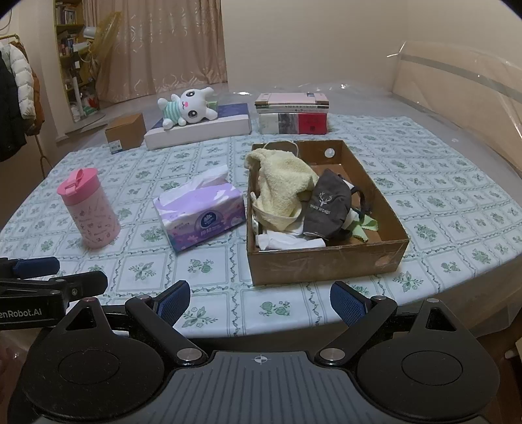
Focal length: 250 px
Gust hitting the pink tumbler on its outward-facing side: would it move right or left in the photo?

right

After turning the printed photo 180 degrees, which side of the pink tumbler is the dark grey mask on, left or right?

left

